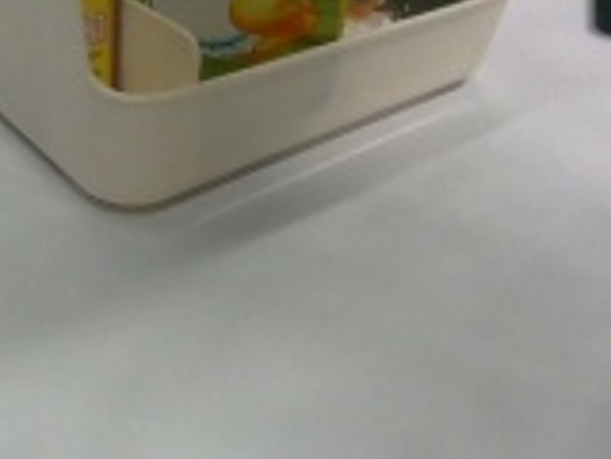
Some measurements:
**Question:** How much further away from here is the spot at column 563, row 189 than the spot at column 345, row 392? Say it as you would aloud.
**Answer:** Ten centimetres.

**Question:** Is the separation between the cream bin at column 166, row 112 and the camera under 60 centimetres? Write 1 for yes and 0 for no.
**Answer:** 1

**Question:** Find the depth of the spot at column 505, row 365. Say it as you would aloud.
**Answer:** Twenty-six centimetres.

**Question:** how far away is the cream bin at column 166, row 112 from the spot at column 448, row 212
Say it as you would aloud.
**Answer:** Twelve centimetres.

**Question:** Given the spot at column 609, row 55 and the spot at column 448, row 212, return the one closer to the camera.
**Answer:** The spot at column 448, row 212.

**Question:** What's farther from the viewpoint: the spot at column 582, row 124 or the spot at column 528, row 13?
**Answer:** The spot at column 528, row 13.

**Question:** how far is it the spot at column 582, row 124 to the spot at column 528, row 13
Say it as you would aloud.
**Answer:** Twelve centimetres.

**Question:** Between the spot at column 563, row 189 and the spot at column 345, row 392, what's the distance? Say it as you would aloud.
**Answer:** Fifteen centimetres.

